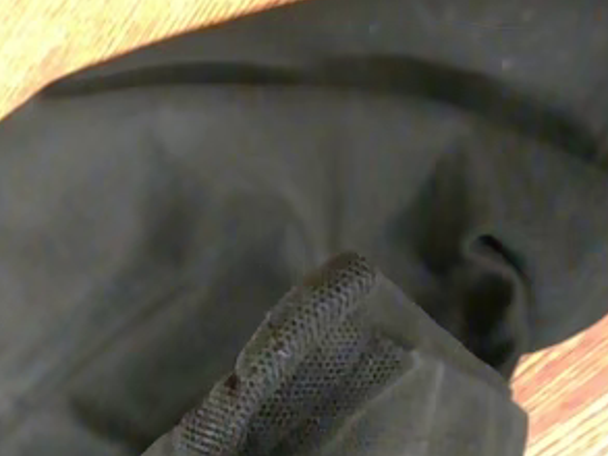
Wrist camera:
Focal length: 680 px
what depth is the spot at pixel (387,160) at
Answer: The spot at pixel (387,160) sits about 0.210 m away.
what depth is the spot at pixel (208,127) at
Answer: The spot at pixel (208,127) sits about 0.221 m away.
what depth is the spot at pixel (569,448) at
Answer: The spot at pixel (569,448) sits about 0.213 m away.
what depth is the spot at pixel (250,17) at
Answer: The spot at pixel (250,17) sits about 0.221 m away.
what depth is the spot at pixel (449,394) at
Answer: The spot at pixel (449,394) sits about 0.124 m away.
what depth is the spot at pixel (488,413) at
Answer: The spot at pixel (488,413) sits about 0.136 m away.
